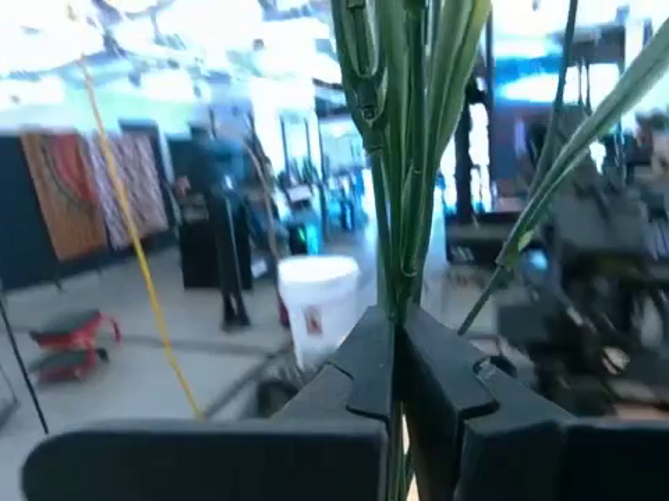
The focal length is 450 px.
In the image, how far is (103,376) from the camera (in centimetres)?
279.6

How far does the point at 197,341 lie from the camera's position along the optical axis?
322.4 cm

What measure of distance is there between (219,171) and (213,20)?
5.756ft

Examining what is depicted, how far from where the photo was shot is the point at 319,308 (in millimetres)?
2436

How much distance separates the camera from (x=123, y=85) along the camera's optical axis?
15.449 feet

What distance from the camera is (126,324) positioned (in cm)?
366.1

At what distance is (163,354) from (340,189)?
282.2 centimetres

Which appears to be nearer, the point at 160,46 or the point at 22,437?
the point at 22,437

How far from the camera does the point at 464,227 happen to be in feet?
3.993

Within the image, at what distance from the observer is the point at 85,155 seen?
4.683 meters

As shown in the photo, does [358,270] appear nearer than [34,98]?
Yes

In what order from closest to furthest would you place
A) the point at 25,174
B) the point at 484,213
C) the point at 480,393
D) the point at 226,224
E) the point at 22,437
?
the point at 480,393 < the point at 484,213 < the point at 22,437 < the point at 226,224 < the point at 25,174

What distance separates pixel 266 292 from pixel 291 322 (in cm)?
159.3

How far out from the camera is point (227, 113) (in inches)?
192.61

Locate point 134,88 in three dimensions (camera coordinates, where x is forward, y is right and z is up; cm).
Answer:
(473.6, -205.1, 166.9)

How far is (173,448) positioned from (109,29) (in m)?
5.477

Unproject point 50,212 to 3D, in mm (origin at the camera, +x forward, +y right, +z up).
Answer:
(4323, -2648, 357)

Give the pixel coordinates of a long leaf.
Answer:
[623,98]
